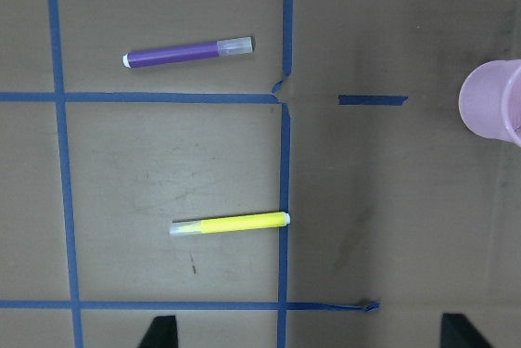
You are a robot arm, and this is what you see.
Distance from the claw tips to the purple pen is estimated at 34 cm.
